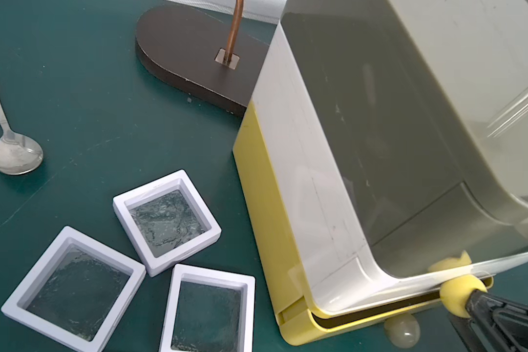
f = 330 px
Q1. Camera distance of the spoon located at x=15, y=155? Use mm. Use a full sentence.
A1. The range from the camera to the spoon located at x=15, y=155 is 269 millimeters.

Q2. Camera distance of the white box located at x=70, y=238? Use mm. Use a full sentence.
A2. The range from the camera to the white box located at x=70, y=238 is 252 millimeters.

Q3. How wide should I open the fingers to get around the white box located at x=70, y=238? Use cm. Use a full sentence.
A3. The true width of the white box located at x=70, y=238 is 7.0 centimeters.

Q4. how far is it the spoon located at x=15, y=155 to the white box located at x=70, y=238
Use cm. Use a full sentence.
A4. The Euclidean distance from the spoon located at x=15, y=155 to the white box located at x=70, y=238 measures 8.5 centimeters.

